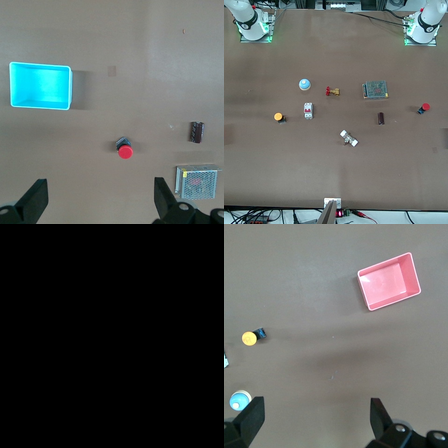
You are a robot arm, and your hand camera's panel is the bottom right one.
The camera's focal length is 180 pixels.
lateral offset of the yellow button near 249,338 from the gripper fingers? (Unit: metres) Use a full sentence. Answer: To be in line with the yellow button near 249,338, the fingertips should slide 0.207 metres to the left.
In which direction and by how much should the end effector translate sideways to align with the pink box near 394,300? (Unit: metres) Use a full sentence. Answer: The lateral offset of the pink box near 394,300 from the gripper fingertips is 0.194 metres to the right.
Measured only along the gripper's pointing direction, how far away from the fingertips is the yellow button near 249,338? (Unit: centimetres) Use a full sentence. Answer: Counting only the direction the gripper points, the yellow button near 249,338 is ahead of the jaw tips by 33.2 centimetres.
